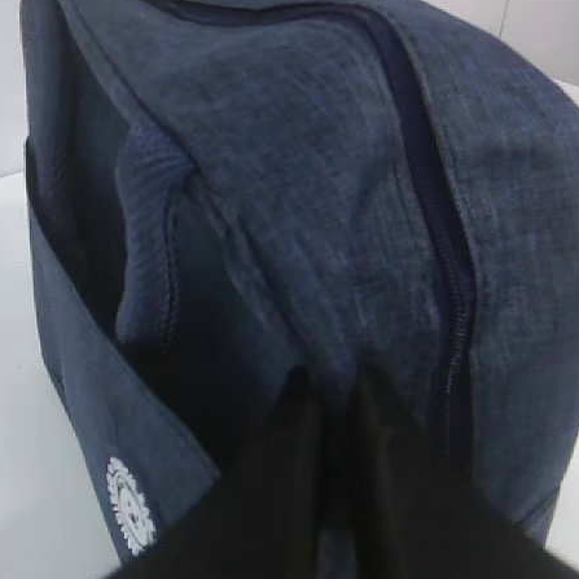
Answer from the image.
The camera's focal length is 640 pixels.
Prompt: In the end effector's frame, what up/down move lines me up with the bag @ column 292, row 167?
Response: 45 mm up.

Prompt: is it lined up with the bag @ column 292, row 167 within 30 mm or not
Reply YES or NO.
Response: NO.

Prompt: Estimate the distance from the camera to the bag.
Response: Roughly 115 mm.

